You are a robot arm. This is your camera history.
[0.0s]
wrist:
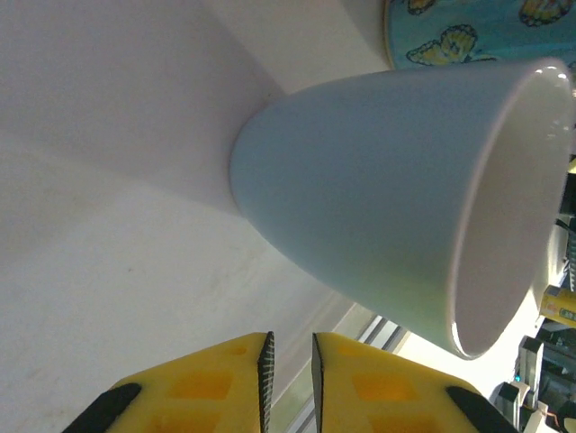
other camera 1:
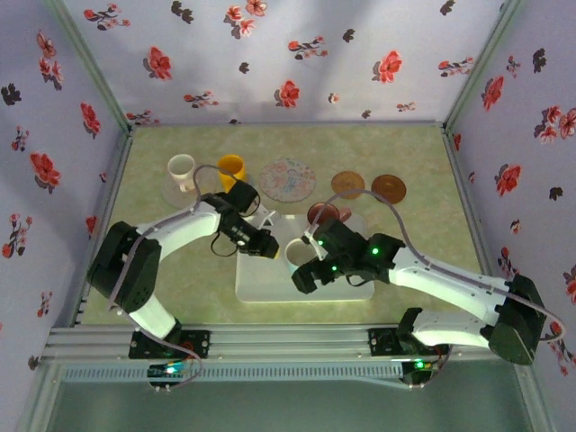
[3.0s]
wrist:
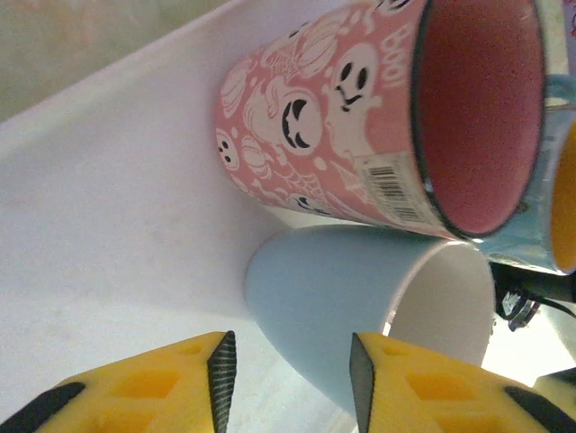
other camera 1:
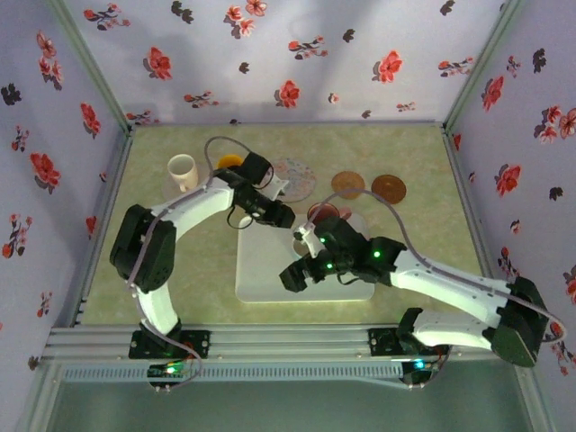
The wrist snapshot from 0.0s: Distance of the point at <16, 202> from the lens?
0.105 m
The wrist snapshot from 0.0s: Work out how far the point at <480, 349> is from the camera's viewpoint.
0.097 m
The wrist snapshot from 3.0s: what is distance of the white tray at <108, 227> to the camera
0.155 m
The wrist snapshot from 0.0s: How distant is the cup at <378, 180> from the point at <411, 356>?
0.301 m
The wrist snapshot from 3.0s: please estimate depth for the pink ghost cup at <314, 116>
0.111 m
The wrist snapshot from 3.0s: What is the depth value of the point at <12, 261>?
0.136 m
